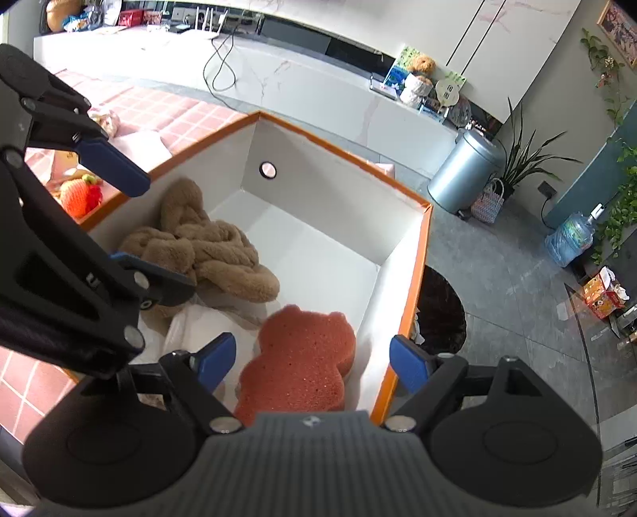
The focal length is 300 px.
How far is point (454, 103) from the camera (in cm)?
130.5
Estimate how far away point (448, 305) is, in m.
0.651
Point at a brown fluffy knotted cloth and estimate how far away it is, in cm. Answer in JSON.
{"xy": [207, 242], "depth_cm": 22.1}
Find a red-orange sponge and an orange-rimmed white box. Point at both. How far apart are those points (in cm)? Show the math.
Red-orange sponge: pixel (299, 358), depth ~ 20.6 cm
Orange-rimmed white box: pixel (414, 286), depth ~ 21.2 cm
Offset in the image plane ~ 9.9 cm
Depth offset = 21.2 - 20.6 = 0.6 cm
Straight-line distance = sqrt(offset in the image plane**2 + depth offset**2) = sqrt(9.9**2 + 0.6**2) = 9.9 cm
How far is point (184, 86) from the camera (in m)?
1.320
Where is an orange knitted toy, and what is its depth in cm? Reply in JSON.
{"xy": [80, 197], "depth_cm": 24.6}
